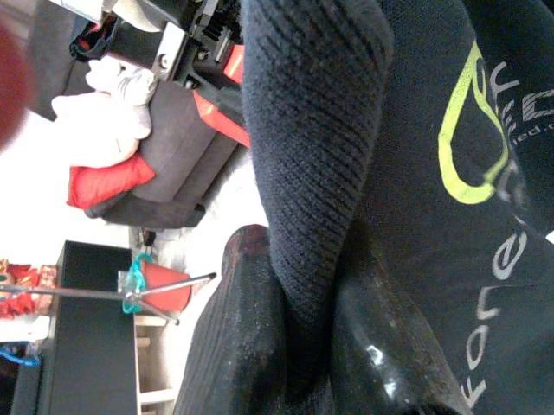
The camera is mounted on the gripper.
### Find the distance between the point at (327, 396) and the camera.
7.2 centimeters.

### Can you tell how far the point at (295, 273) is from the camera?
6.2 centimeters.

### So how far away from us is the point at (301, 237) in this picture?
5.9 centimeters.

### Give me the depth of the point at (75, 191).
107.7 centimeters.

